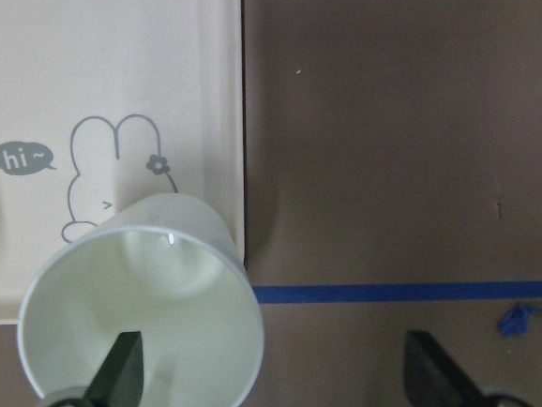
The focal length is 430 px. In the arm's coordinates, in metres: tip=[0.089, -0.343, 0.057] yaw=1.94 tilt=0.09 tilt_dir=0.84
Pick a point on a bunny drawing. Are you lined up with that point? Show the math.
Bunny drawing: pixel (116, 169)
Spot straight below the gripper: (264, 272)
Offset right in the picture ~ -0.070 m
Offset up in the picture ~ 0.056 m
Picture right, in the arm's axes = (cos(yaw), sin(yaw)) = (cos(1.94), sin(1.94)) = (-0.361, 0.933)
Picture up, in the arm's axes = (-sin(yaw), cos(yaw)) = (-0.933, -0.361)
Move = offset right * picture right + offset up * picture up = -0.070 * (-0.361, 0.933) + 0.056 * (-0.933, -0.361) = (-0.027, -0.086) m
New position = tip + move = (0.089, -0.343) + (-0.027, -0.086) = (0.062, -0.429) m
Distance to move = sqrt((-0.027)**2 + (-0.086)**2) = 0.090 m
Lined up (within 0.02 m)? 0.090 >= 0.02, so no
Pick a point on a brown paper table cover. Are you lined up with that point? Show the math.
Brown paper table cover: pixel (392, 127)
Spot straight below the gripper: (264, 272)
Offset right in the picture ~ 0.063 m
Offset up in the picture ~ 0.073 m
Picture right, in the arm's axes = (cos(yaw), sin(yaw)) = (cos(1.94), sin(1.94)) = (-0.361, 0.933)
Picture up, in the arm's axes = (-sin(yaw), cos(yaw)) = (-0.933, -0.361)
Move = offset right * picture right + offset up * picture up = 0.063 * (-0.361, 0.933) + 0.073 * (-0.933, -0.361) = (-0.091, 0.032) m
New position = tip + move = (0.089, -0.343) + (-0.091, 0.032) = (-0.002, -0.311) m
Distance to move = sqrt((-0.091)**2 + 0.032**2) = 0.096 m
Lined up (within 0.02 m)? 0.096 >= 0.02, so no
